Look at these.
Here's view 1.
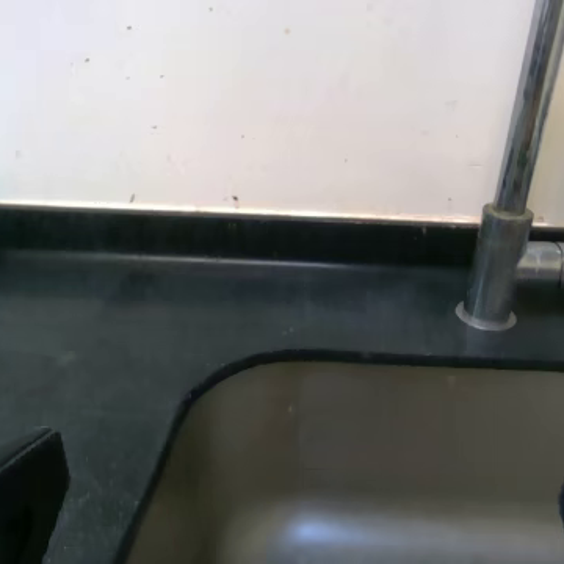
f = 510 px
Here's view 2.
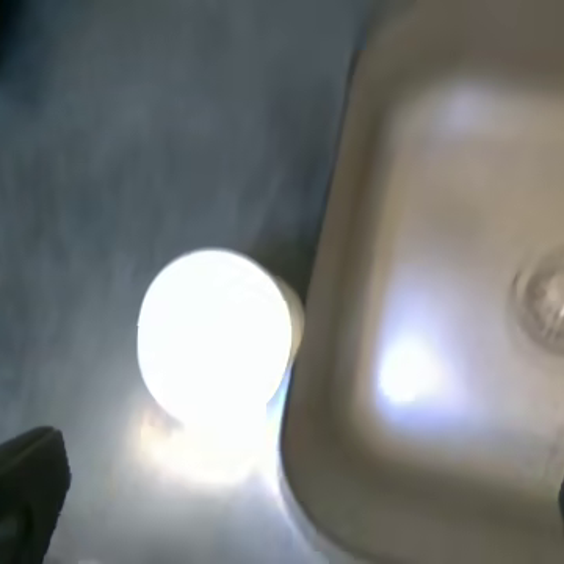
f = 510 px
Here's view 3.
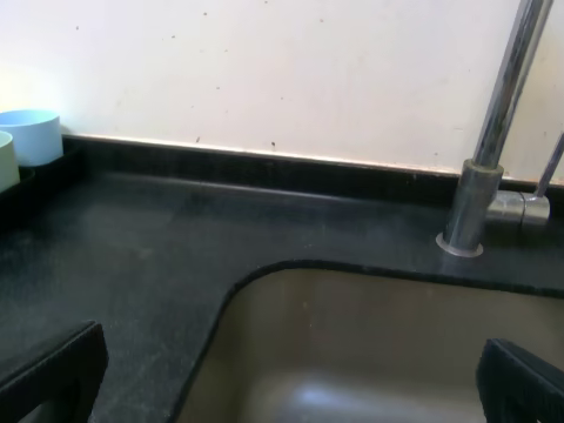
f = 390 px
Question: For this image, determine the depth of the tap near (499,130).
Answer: 13.5 inches.

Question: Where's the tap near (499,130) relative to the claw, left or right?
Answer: Right.

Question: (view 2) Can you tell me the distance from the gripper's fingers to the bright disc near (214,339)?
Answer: 5.6 inches.

